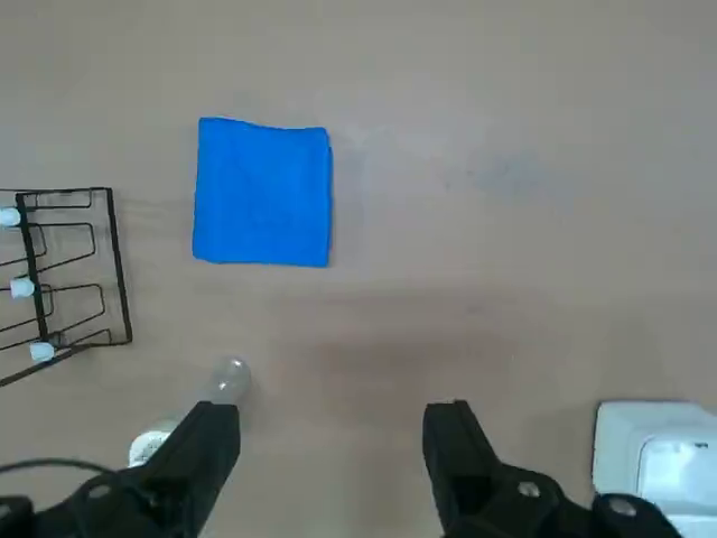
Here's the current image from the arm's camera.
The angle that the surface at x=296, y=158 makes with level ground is 4°.
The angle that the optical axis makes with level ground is 82°.
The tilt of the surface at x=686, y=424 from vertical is 4°.
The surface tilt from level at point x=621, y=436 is 90°.
